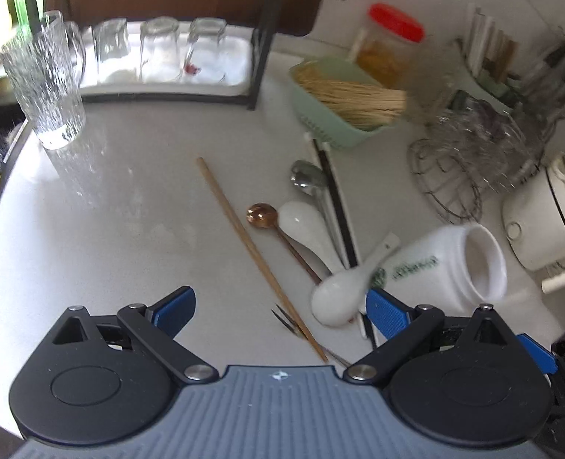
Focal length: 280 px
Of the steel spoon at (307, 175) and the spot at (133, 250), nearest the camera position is the spot at (133, 250).
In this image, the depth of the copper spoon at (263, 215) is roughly 296 millimetres.
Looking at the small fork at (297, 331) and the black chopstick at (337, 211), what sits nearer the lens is the small fork.
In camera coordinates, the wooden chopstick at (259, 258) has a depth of 279 millimetres.
